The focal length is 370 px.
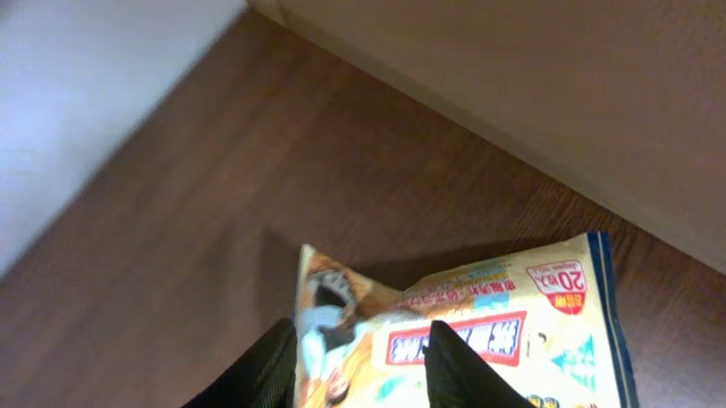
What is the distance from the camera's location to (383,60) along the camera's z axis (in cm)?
30.6

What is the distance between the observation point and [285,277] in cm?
29.1

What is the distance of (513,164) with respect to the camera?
29.0 centimetres

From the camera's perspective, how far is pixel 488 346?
0.225 metres

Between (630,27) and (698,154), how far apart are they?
3.41 inches

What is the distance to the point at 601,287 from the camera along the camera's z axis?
23.6 centimetres

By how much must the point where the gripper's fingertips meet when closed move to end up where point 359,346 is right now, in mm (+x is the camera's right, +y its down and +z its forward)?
(0, 58, 143)

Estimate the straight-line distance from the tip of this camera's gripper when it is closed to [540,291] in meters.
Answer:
0.178

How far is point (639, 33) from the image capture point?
0.166 meters

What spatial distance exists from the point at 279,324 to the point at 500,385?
0.165ft

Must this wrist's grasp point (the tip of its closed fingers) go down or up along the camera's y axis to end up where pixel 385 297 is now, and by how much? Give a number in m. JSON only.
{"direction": "down", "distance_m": 0.033}

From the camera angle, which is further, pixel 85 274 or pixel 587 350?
pixel 85 274

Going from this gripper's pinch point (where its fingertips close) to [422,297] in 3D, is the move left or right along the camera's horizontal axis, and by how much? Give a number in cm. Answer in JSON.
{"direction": "right", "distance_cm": 4.3}

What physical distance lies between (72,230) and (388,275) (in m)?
0.292

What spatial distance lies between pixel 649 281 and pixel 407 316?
17.0cm

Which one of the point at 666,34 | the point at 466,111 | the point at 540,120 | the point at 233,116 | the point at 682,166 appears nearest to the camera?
the point at 666,34

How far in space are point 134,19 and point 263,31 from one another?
112mm

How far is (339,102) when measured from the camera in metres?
0.329

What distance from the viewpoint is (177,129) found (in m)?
0.348

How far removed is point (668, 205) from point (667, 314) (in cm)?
7.4

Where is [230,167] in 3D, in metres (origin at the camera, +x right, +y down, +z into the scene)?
(-0.115, -0.032, 0.327)

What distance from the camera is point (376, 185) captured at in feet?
0.990

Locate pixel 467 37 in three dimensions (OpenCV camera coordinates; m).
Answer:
(0.069, -0.105, 0.234)

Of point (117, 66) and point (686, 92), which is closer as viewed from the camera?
point (686, 92)

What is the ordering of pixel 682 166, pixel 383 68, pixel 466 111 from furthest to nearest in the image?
pixel 383 68 → pixel 466 111 → pixel 682 166

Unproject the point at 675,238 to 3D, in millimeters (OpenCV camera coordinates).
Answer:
(218, 25, 251)

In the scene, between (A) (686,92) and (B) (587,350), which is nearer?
(A) (686,92)
